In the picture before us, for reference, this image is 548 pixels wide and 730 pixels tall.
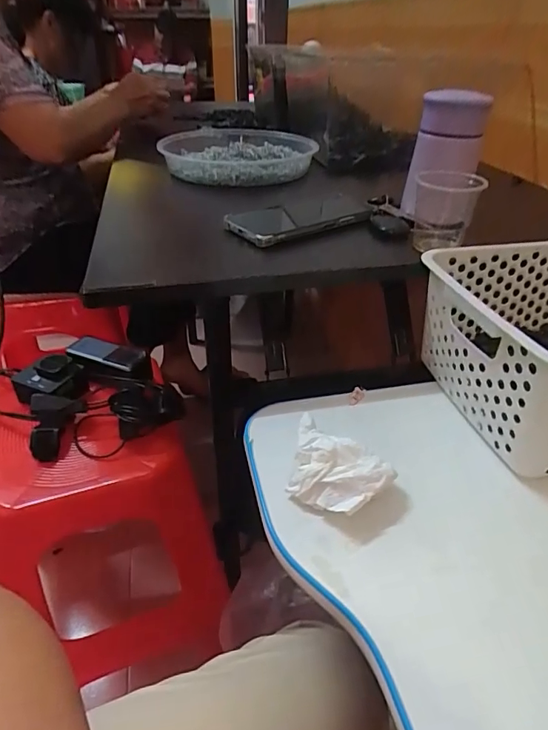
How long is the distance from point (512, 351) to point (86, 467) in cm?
52.3

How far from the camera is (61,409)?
64.2 centimetres

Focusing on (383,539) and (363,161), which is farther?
(363,161)

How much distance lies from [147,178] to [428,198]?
495 millimetres

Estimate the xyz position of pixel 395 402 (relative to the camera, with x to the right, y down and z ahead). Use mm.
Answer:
(113, 35, 440)

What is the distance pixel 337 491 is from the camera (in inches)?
12.80

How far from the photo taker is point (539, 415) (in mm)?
329

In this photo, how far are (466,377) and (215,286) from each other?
22.8cm

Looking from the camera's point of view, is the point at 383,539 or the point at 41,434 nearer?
the point at 383,539

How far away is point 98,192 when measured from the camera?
3.460 ft

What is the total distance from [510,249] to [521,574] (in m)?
0.307

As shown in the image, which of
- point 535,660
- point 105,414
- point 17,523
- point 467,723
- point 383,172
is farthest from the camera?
point 383,172

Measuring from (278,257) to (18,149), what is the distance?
2.178 ft

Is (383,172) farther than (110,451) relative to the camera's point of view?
Yes

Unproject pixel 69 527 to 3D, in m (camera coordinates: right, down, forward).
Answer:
(-0.258, 0.205, 0.594)

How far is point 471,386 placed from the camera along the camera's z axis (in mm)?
392

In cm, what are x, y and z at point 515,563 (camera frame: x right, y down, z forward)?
(15.7, 12.9, 30.7)

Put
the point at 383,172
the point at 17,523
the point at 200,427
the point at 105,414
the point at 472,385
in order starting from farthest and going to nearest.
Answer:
1. the point at 200,427
2. the point at 383,172
3. the point at 105,414
4. the point at 17,523
5. the point at 472,385

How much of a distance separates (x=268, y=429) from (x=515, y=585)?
21.1 cm

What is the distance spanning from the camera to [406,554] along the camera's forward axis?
311 millimetres

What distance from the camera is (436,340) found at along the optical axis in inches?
17.39

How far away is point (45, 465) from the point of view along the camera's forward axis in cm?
62.0

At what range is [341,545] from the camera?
314mm
